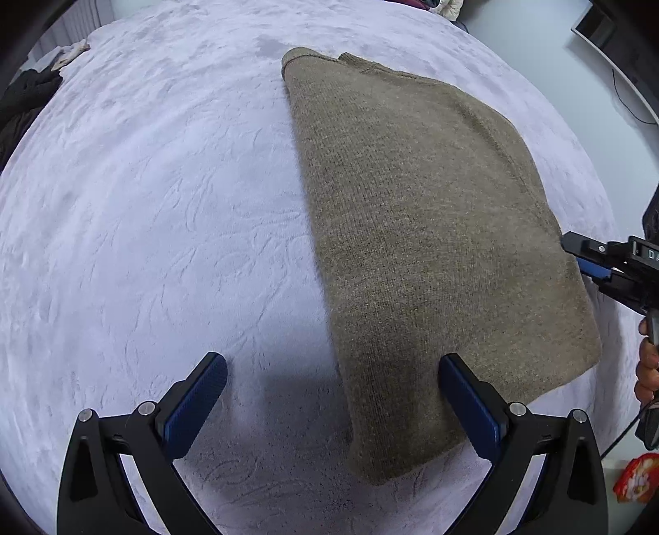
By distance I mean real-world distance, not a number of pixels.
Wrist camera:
distance from pixel (138, 138) to pixel (394, 306): 23.1 cm.
pixel (164, 103) vs pixel (394, 306) closest: Pixel (394, 306).
pixel (293, 68) → pixel (501, 226) length: 18.2 cm.
measured depth of pixel (347, 125): 12.2 cm.
pixel (138, 138) depth from viewpoint: 14.1 cm.
depth of pixel (293, 68): 13.9 cm.
pixel (501, 226) observed depth: 12.5 cm.
